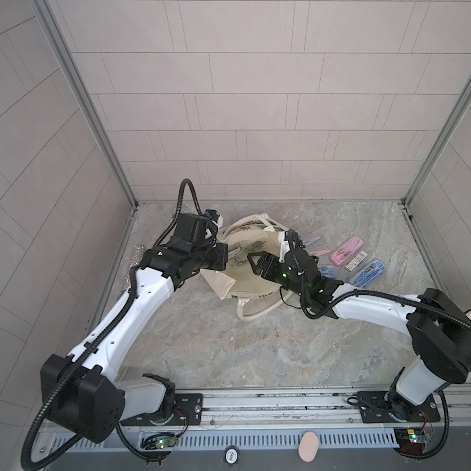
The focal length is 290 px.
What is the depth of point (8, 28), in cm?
62.9
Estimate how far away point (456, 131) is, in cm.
96.2
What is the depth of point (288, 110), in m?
0.950
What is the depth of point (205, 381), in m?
0.780
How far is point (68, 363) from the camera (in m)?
0.399
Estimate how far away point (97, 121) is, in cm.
94.9
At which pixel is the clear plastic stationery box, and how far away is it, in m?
(360, 257), 1.013 m
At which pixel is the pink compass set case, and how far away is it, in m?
(339, 258), 1.023 m
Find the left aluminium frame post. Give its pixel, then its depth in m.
(44, 11), 0.722 m
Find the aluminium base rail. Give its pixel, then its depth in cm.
(269, 420), 72.3 cm
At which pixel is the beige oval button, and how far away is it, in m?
(309, 443), 0.675 m
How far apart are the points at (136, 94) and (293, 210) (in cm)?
68.8
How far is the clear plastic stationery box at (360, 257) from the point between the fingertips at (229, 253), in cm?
49.1
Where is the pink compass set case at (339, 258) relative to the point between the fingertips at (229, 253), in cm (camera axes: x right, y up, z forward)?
36.6, -4.1, 23.2
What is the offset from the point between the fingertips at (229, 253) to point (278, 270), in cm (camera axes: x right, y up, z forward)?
13.0, -3.8, -6.0
